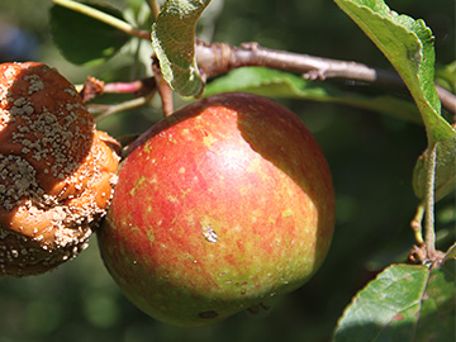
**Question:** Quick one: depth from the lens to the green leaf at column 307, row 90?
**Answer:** approx. 30 centimetres

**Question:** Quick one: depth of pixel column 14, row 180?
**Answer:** approx. 26 centimetres

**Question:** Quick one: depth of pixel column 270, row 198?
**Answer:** approx. 26 centimetres

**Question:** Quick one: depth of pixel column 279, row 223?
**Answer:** approx. 26 centimetres

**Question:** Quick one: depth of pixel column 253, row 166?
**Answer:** approx. 26 centimetres

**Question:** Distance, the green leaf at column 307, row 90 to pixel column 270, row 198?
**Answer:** approx. 6 centimetres

